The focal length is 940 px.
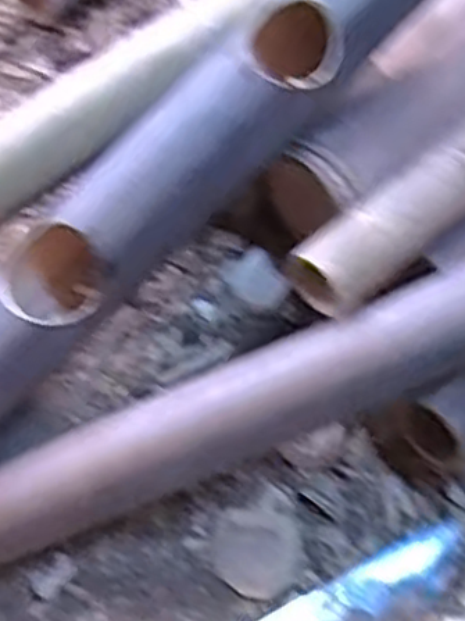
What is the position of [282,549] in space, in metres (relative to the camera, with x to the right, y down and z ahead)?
(0.032, 0.154, 0.625)

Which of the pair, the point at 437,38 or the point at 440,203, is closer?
the point at 440,203

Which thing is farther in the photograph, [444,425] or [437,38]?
[437,38]

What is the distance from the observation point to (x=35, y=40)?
32.08 inches

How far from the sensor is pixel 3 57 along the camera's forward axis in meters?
0.812

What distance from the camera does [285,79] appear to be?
23.55 inches

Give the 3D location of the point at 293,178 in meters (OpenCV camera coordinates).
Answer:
(0.045, -0.098, 0.695)

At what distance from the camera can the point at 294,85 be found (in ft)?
1.961

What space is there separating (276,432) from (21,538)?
6.71 inches

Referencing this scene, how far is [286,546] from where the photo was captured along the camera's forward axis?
62.6 cm

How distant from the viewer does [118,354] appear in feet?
2.258

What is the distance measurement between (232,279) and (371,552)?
214 millimetres

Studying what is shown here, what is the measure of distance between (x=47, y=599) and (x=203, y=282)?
9.67 inches

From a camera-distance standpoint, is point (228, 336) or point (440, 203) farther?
point (228, 336)

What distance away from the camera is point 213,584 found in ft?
2.061

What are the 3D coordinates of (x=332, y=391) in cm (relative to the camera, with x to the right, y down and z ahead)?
(6.0, 4.8, 57.9)

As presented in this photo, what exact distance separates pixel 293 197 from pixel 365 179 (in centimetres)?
8.5

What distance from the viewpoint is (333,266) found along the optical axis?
58.4 cm

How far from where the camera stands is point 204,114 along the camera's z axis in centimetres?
59.9

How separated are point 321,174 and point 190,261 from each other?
0.141m

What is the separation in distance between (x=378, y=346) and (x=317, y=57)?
0.191 metres
